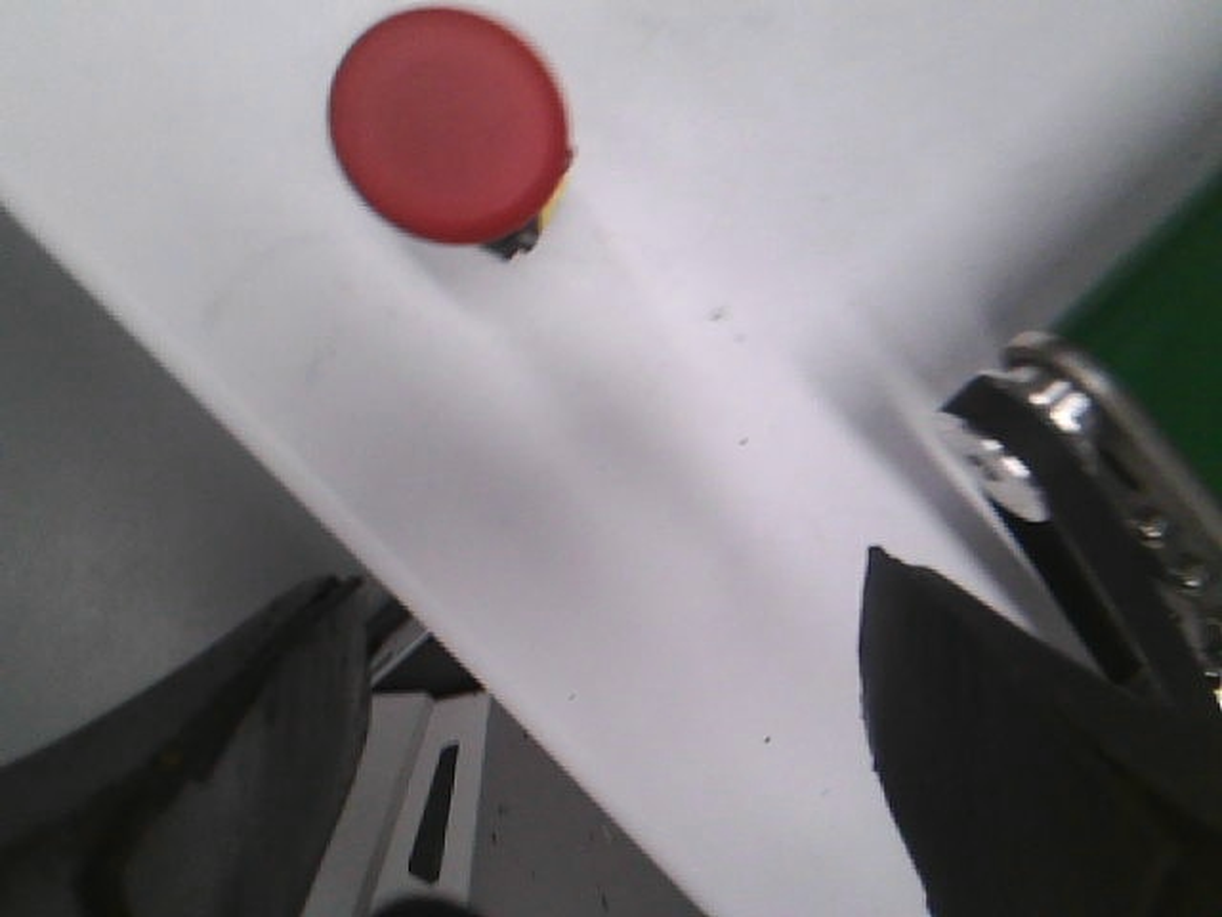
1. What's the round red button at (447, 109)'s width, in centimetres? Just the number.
3.8
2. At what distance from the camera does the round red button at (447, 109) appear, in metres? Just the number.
0.148
